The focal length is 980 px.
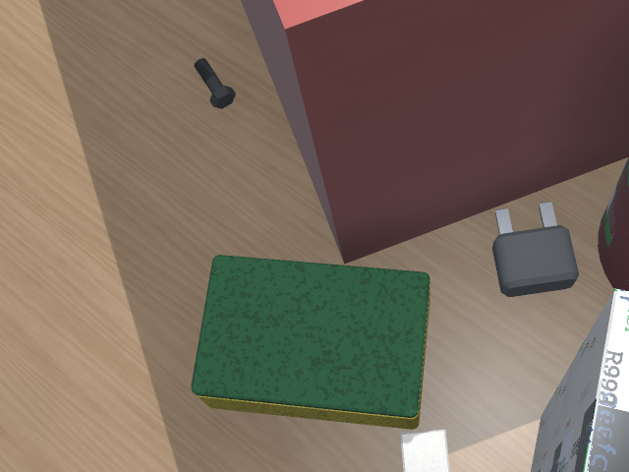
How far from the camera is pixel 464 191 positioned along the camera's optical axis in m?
0.469

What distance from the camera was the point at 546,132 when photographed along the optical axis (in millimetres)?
439

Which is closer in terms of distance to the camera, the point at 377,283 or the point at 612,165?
the point at 377,283

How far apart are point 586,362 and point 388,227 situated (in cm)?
17.9

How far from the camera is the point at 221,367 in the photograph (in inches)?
17.76

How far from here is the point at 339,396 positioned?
0.440m

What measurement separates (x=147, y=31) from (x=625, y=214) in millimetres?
293

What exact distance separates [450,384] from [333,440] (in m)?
0.063

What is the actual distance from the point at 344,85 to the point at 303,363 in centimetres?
15.5

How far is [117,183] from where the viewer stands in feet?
1.750

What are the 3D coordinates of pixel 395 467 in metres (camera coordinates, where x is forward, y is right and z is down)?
(0.464, 0.038, 0.110)

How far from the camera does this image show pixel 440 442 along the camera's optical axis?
0.445m

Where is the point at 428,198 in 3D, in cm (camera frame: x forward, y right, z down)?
(46.1, 5.4, -1.8)

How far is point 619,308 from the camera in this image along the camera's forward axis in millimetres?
275

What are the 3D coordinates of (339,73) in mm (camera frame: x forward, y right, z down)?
(332, 9, -55)

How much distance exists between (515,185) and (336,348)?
124 mm

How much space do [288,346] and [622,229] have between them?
6.26 inches

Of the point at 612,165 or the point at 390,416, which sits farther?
the point at 612,165

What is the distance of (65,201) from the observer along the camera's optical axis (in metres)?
0.533

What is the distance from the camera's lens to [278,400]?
44.3 centimetres
